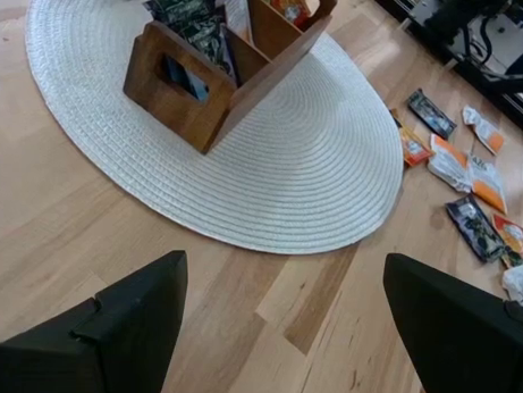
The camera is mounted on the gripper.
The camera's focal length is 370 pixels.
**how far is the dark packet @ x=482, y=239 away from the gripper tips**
0.371m.

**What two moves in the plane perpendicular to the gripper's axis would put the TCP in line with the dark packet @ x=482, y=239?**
0.231m to the right, 0.112m down.

